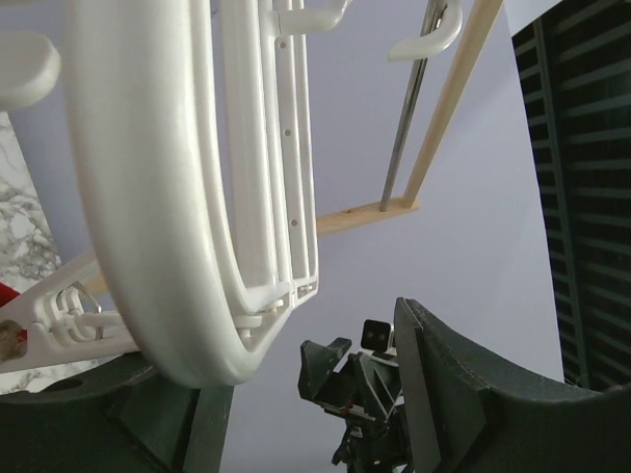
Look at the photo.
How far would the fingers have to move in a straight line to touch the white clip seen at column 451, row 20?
17.9 cm.
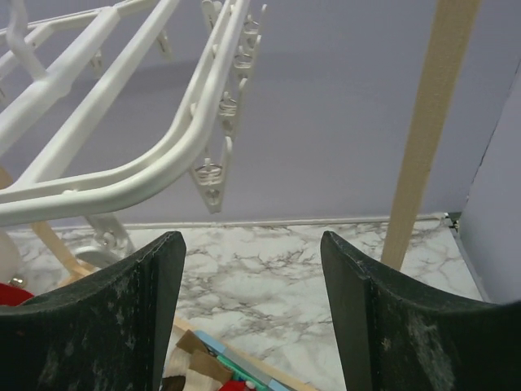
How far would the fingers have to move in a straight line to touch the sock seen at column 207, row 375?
38.5 cm.
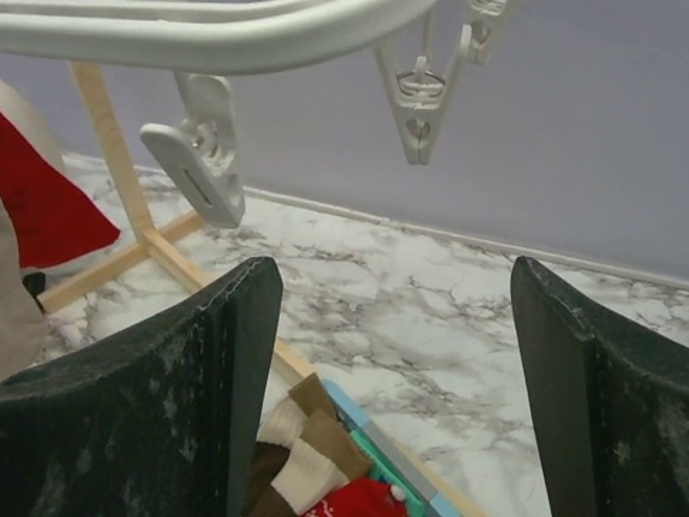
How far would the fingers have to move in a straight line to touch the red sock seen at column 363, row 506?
35.8 cm.
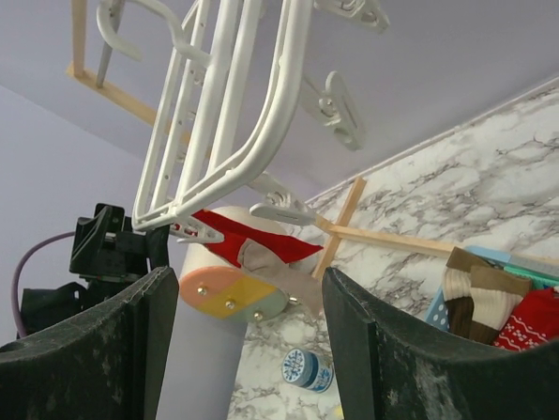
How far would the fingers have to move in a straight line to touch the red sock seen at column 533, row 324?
39.9 cm.
